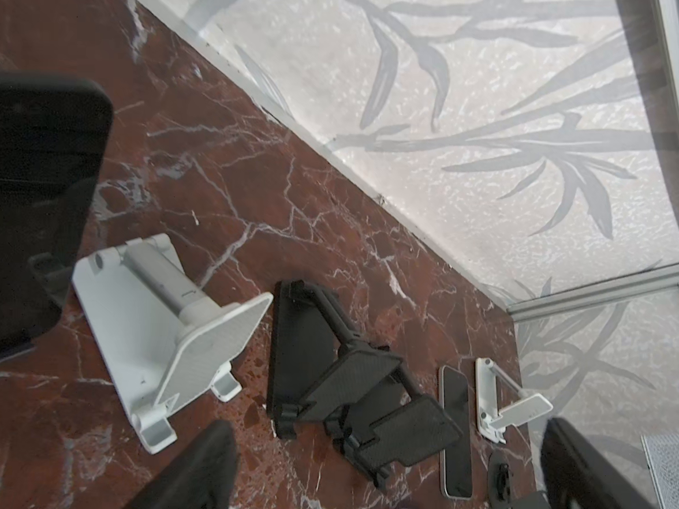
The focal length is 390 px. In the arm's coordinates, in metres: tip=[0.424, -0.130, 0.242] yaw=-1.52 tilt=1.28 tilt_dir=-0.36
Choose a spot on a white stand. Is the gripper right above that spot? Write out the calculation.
White stand: pixel (146, 315)
Going straight down, the gripper lands at: (45, 485)
Error right in the image ~ 0.012 m
Error up in the image ~ 0.086 m
Image right, in the arm's axes = (cos(yaw), sin(yaw)) = (cos(-1.52), sin(-1.52)) = (0.051, -0.999)
Image up, in the arm's axes = (-sin(yaw), cos(yaw)) = (0.999, 0.051)
Move = error right * image right + error up * image up = 0.012 * (0.051, -0.999) + 0.086 * (0.999, 0.051) = (0.087, -0.008) m
Target = tip + move = (0.424, -0.130) + (0.087, -0.008) = (0.511, -0.138) m
Length of the move = sqrt(0.087**2 + (-0.008)**2) = 0.087 m
Lined up (within 0.02 m)? 0.087 >= 0.02, so no
